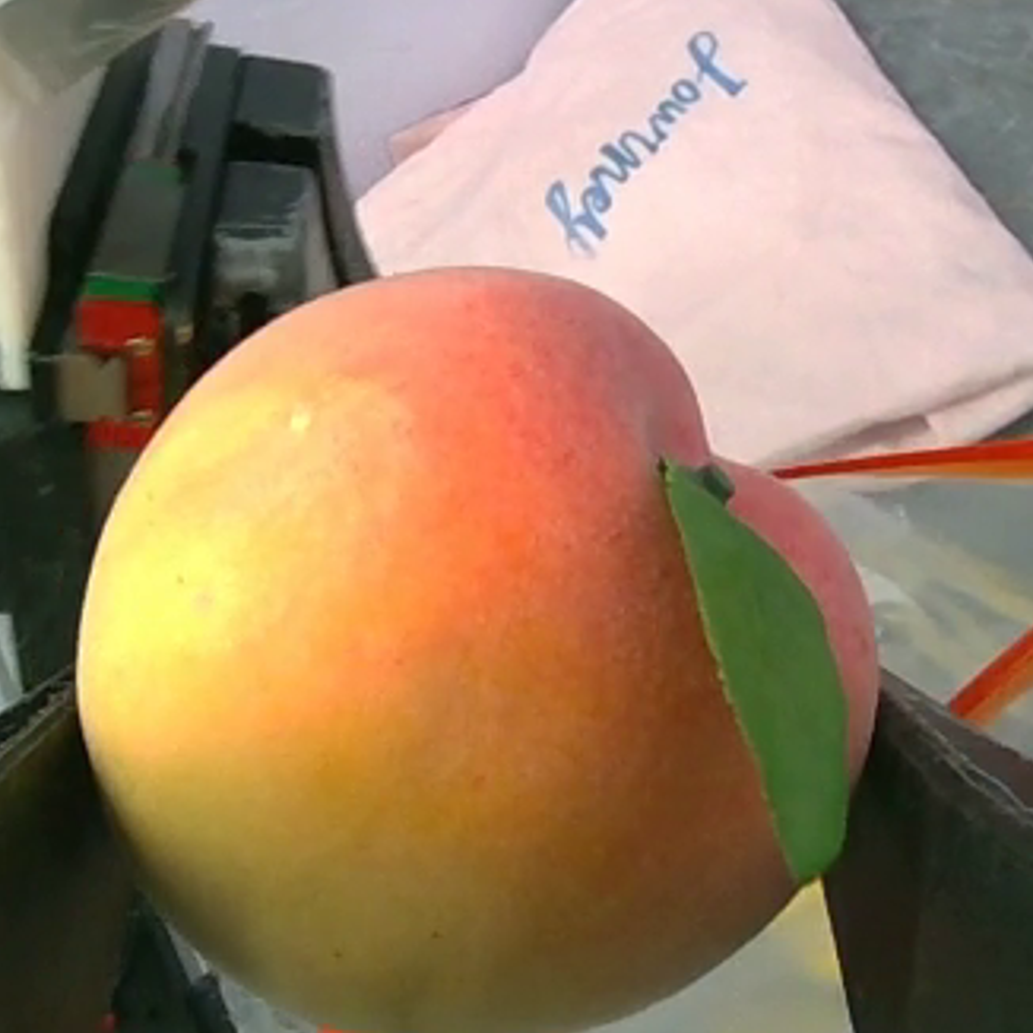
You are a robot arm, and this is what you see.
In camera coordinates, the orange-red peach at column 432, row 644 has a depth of 9 centimeters.
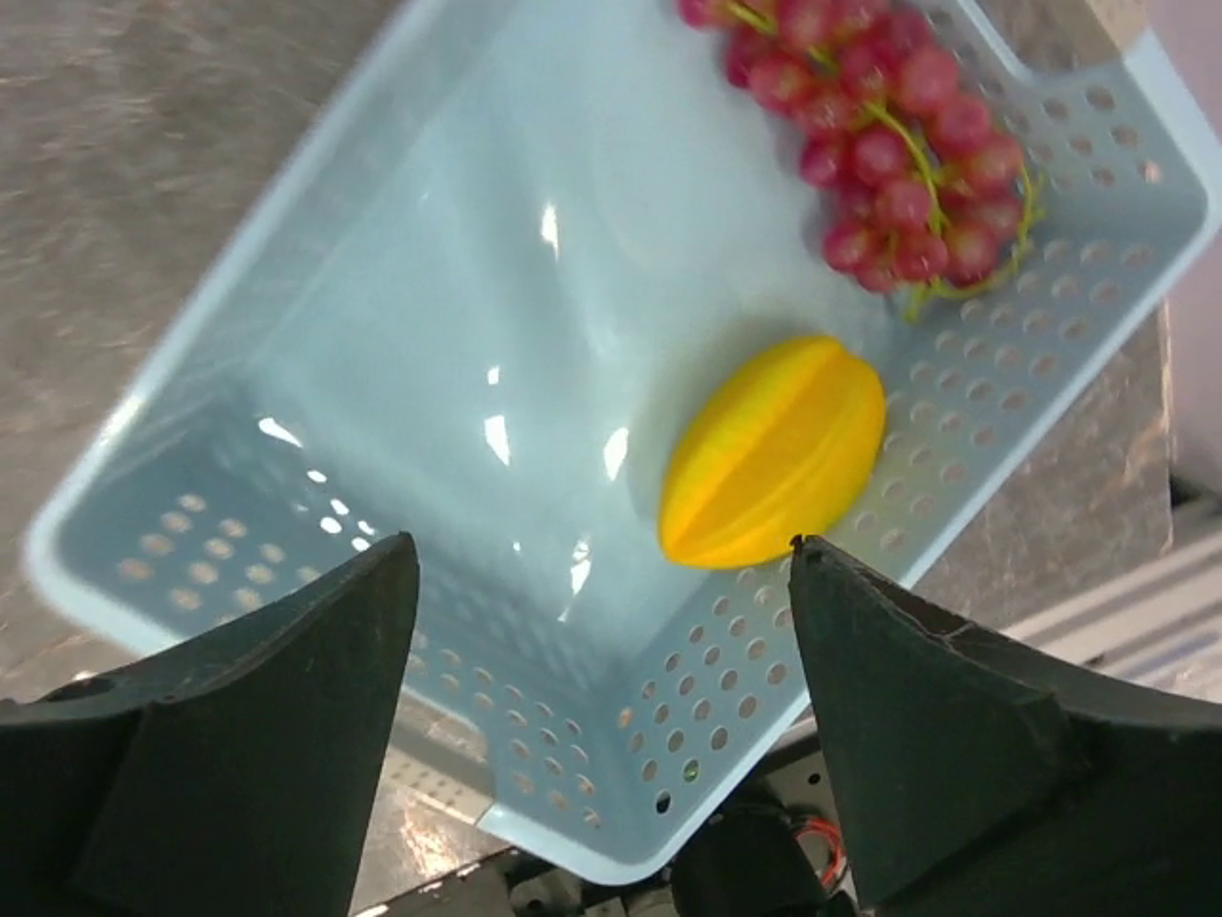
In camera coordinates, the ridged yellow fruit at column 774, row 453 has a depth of 25 centimeters.
